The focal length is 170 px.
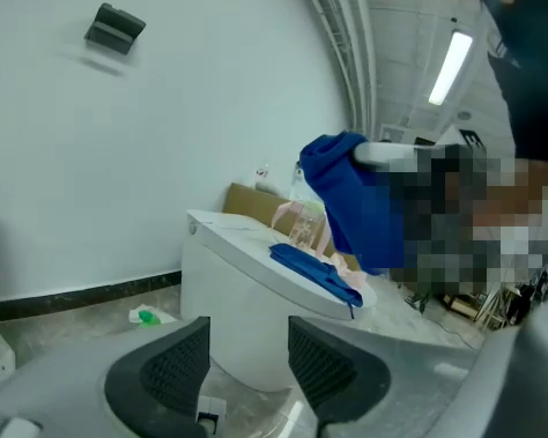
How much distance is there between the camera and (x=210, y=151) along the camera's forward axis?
2.741 ft

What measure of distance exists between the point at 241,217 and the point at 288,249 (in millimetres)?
368

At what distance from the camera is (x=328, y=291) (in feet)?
1.221

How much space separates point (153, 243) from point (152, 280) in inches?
8.38

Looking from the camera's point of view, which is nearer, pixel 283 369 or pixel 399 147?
pixel 399 147

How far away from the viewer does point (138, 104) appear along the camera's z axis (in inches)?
18.45

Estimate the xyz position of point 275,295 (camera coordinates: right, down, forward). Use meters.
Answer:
(0.006, 0.179, 0.389)

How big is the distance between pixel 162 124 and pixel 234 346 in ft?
2.816

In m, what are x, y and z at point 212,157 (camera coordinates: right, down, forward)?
(-0.315, -0.323, 0.853)

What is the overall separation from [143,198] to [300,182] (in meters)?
1.538

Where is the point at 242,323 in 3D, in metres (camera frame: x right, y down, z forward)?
(-0.085, 0.293, 0.436)

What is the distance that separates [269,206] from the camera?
892 millimetres

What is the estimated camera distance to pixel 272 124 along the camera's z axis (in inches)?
46.75

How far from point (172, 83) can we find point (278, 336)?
966mm

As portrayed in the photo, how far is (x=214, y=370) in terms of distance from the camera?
18.52 inches

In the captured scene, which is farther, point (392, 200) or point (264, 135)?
point (264, 135)

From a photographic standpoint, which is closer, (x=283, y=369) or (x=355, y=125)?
(x=283, y=369)

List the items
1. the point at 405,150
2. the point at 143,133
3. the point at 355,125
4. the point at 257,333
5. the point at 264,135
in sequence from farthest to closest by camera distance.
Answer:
the point at 355,125
the point at 264,135
the point at 143,133
the point at 257,333
the point at 405,150

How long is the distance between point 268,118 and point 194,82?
600mm

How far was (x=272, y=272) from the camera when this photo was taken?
39.1 centimetres

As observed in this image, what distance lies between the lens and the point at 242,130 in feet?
3.174

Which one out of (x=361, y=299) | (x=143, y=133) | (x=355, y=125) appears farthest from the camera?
(x=355, y=125)

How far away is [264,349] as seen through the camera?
406 mm
